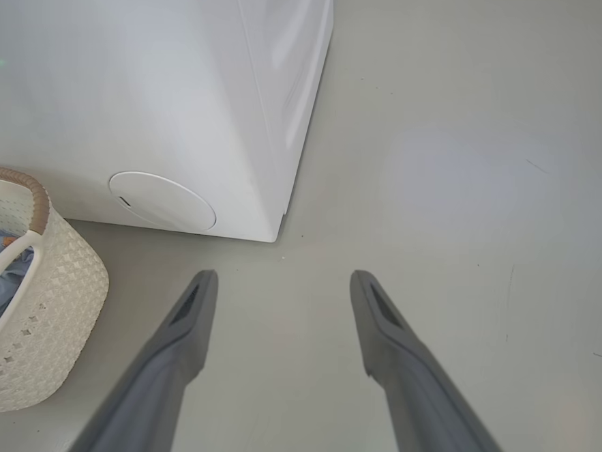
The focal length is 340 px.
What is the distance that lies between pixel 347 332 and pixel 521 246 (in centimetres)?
19.8

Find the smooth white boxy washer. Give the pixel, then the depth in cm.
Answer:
[143, 82], 19.4 cm

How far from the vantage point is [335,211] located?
0.40 metres

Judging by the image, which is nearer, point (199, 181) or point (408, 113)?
point (199, 181)

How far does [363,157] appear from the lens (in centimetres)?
43.6

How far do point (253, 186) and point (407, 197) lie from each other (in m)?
0.20

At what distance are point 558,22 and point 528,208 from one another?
374 millimetres

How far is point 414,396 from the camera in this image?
6.5cm

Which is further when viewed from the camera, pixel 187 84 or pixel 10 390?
pixel 10 390

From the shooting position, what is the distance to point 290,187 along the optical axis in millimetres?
389

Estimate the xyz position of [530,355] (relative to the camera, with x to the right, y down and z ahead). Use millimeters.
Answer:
(197, 112, 301)

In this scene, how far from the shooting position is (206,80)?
187mm

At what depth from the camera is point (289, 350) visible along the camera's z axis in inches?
12.66

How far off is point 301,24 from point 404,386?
14.87 inches

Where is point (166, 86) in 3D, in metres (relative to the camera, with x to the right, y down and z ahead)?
(-0.081, -0.084, 0.195)

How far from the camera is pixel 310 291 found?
1.150 ft

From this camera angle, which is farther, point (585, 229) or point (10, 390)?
point (585, 229)

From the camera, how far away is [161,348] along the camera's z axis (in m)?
0.07
